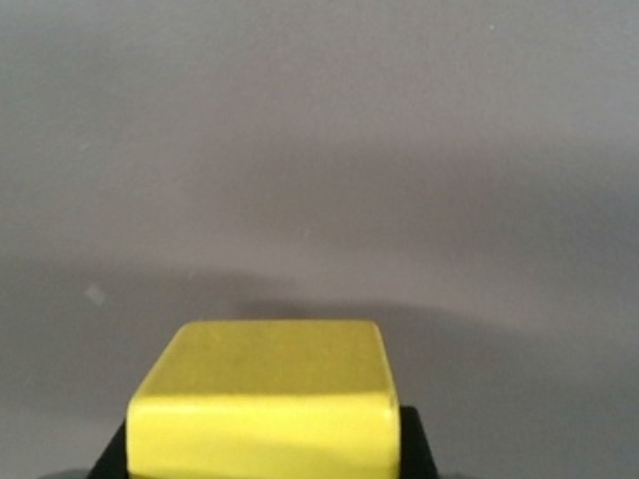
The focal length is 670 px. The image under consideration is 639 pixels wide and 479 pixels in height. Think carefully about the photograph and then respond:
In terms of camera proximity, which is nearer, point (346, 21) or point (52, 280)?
point (346, 21)

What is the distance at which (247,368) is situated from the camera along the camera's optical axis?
0.145 metres

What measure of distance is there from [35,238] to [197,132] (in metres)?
0.060

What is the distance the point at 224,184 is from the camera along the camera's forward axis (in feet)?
0.646

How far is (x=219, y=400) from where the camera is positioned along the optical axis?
0.422ft

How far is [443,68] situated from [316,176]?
0.154ft

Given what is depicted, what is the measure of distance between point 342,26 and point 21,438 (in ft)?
0.552

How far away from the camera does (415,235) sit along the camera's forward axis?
200mm

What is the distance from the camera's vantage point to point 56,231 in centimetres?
20.3

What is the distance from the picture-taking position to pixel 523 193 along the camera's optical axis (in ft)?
0.641

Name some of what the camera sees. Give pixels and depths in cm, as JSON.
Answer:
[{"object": "yellow block", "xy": [261, 474], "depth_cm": 12.9}]

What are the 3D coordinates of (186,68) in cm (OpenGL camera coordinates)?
(-3.7, 4.8, -18.7)

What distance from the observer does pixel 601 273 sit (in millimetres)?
202

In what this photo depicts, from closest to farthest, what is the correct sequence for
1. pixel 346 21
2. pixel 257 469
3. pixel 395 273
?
pixel 257 469 → pixel 346 21 → pixel 395 273

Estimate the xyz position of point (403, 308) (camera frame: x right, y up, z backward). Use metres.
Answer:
(0.026, -0.021, -0.207)

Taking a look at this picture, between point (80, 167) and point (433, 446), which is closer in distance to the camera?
point (80, 167)

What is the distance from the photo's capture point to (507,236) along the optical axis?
0.654 feet

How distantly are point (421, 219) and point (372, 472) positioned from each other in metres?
0.088
